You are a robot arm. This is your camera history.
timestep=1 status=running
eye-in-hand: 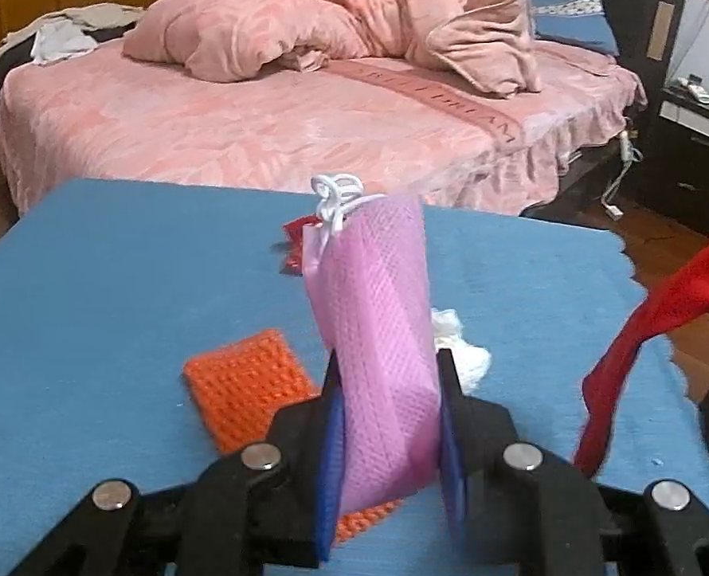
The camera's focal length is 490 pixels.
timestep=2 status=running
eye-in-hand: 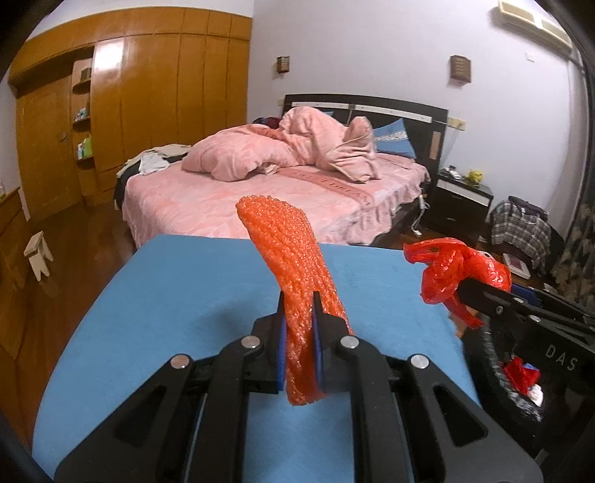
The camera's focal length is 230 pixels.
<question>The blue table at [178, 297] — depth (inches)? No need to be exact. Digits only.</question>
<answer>12</answer>
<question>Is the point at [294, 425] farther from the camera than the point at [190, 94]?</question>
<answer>No</answer>
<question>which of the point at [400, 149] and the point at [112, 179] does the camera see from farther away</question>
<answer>point at [112, 179]</answer>
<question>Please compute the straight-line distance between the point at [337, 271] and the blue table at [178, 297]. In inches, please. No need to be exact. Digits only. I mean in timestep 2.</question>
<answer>10</answer>
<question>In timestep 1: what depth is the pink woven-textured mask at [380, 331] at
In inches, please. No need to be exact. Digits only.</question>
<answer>4</answer>
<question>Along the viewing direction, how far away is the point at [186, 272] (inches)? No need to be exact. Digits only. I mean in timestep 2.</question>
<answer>14</answer>
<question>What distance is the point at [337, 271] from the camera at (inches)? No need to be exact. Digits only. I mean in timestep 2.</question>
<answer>15</answer>
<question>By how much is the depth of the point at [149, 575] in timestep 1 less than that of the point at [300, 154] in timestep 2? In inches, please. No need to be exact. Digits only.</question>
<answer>43</answer>
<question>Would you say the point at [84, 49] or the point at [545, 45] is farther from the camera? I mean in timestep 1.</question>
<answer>point at [545, 45]</answer>
